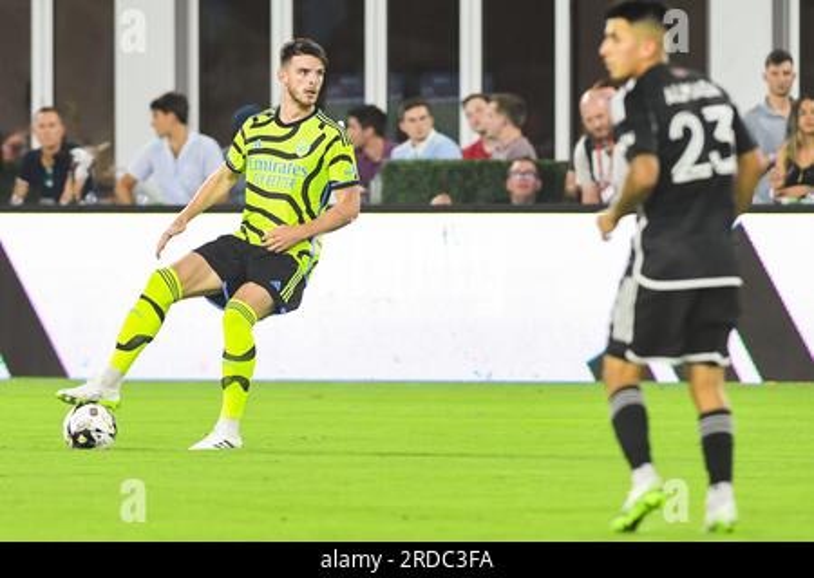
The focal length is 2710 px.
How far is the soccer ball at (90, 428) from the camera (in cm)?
1326.6
